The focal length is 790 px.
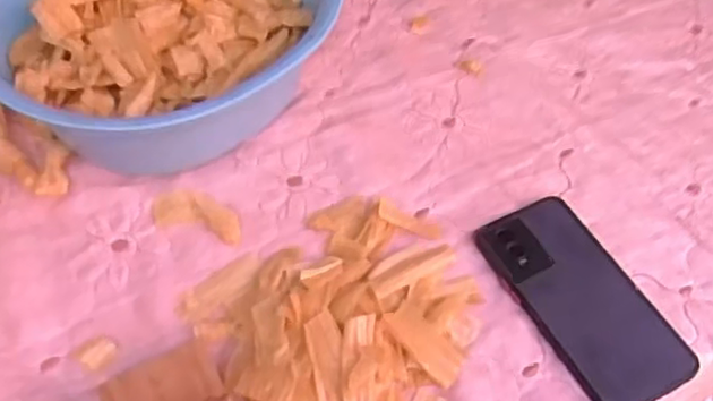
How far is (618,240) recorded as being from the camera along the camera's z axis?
1.876 ft

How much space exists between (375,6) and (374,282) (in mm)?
300

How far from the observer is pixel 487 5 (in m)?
0.725

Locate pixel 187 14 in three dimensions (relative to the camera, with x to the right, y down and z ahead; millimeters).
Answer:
(-126, -140, 608)

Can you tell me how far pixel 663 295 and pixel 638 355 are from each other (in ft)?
0.194

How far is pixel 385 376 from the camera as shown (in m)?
0.490

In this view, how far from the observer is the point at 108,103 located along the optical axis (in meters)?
0.583

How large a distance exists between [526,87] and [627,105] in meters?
0.088

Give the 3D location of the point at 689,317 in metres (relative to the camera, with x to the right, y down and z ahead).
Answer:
(0.233, 0.082, 0.534)

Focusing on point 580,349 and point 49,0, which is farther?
point 49,0

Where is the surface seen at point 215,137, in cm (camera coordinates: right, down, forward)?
(-10.6, -4.8, 61.3)

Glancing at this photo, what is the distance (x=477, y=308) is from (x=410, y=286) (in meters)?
0.048

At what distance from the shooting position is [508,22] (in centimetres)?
71.3

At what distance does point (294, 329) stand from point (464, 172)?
19.8cm

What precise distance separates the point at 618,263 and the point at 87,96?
0.399 meters

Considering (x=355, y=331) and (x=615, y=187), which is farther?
(x=615, y=187)

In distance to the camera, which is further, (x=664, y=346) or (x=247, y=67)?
(x=247, y=67)

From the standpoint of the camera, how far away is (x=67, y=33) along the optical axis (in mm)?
592

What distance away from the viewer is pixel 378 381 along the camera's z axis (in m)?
0.487

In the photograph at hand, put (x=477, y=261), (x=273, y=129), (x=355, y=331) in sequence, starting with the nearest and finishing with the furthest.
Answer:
(x=355, y=331) → (x=477, y=261) → (x=273, y=129)

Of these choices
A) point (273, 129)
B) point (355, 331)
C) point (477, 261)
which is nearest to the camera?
point (355, 331)

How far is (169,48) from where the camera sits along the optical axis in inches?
23.01

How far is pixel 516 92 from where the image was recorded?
663mm
